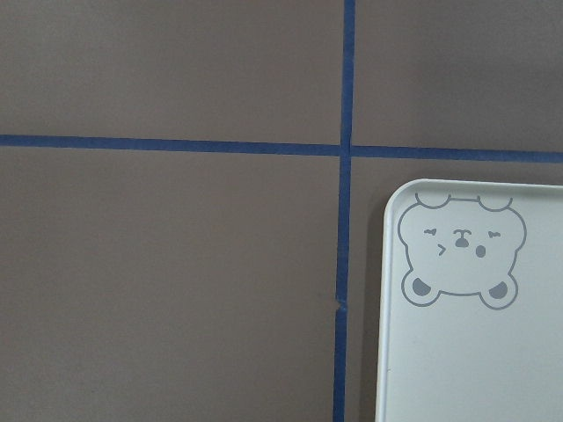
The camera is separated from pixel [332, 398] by 356 mm.
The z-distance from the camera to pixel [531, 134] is 362 mm.
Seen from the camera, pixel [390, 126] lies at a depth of 361 mm.
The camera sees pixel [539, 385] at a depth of 355 mm.
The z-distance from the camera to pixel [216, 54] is 362 mm.
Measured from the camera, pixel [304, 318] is 358 mm away.
